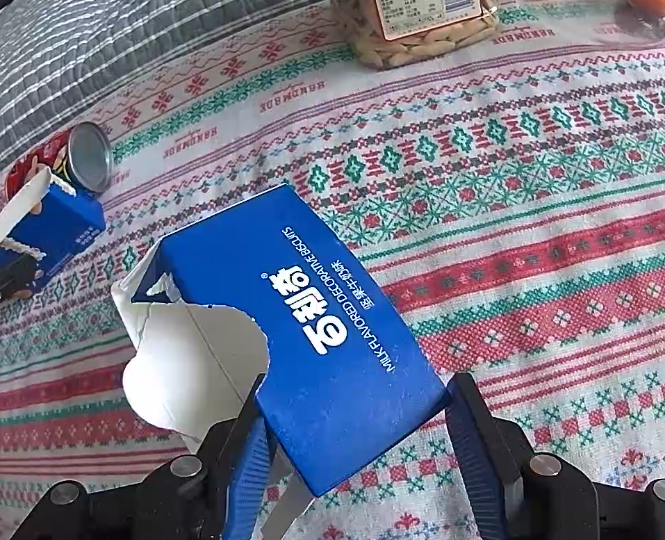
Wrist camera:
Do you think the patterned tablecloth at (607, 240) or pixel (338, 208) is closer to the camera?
It's the patterned tablecloth at (607, 240).
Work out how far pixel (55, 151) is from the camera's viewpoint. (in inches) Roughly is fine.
About 9 inches.
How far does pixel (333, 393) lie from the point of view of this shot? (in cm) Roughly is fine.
Pixel (333, 393) sits about 10 centimetres away.
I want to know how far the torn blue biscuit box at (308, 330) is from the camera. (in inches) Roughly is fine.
The torn blue biscuit box at (308, 330) sits about 4 inches away.
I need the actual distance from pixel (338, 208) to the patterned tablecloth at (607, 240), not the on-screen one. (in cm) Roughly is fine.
roughly 12 centimetres
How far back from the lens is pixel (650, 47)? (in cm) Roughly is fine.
About 18 centimetres.
